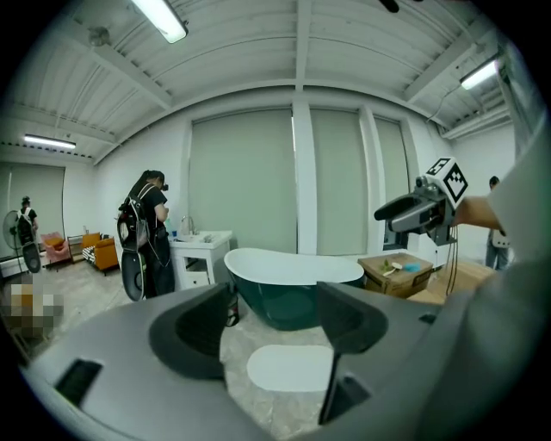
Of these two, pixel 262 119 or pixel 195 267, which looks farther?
pixel 262 119

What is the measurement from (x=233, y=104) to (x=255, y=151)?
0.813m

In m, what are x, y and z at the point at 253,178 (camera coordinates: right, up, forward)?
(-0.287, 0.548, 1.660)

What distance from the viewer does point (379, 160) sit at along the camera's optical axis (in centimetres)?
136.1

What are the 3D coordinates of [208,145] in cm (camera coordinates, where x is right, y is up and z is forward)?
(-99.5, 111.2, 166.9)

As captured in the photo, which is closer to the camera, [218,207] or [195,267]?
[195,267]

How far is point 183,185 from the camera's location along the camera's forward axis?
1642 millimetres

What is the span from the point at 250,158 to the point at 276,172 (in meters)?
0.422

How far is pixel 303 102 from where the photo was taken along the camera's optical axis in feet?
4.631

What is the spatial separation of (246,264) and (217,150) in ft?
5.316

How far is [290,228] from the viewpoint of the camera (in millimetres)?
1678

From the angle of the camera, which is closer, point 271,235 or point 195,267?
point 195,267

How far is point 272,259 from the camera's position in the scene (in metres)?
1.419

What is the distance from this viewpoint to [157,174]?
1051mm

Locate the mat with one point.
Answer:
(291, 367)

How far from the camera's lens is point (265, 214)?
1.682 m

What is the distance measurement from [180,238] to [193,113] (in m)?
1.902

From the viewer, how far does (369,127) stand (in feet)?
4.426
